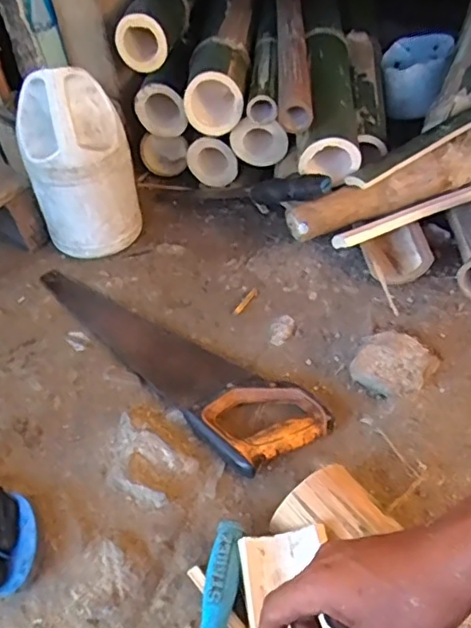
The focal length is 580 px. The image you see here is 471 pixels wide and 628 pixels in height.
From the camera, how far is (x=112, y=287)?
913 mm

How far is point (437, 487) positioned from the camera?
0.618 meters

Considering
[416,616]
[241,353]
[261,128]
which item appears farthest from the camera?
[261,128]

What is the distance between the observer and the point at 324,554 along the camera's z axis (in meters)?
0.332

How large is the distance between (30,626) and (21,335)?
1.381ft

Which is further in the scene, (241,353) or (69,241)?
(69,241)

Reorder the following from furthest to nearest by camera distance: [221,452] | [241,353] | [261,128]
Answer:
[261,128] → [241,353] → [221,452]

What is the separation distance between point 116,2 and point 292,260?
513mm

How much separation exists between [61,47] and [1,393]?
60.4cm

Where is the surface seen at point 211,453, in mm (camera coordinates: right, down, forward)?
(-29, 166, 679)

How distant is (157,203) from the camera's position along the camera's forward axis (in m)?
1.048

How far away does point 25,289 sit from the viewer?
926 mm

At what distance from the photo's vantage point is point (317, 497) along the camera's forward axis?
0.577m

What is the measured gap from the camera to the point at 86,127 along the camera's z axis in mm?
848

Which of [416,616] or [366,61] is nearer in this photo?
[416,616]

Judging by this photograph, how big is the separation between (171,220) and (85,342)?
304 millimetres

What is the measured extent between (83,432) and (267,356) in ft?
0.862

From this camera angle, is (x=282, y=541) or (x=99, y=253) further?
(x=99, y=253)

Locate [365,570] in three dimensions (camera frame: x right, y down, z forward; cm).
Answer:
(7.1, 14.1, 30.8)

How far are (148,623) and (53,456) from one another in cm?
24.6

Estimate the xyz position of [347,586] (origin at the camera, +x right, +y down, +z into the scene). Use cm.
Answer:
(6.1, 14.9, 30.7)

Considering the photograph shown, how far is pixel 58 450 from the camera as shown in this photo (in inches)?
28.10

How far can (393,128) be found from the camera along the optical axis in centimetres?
111.2
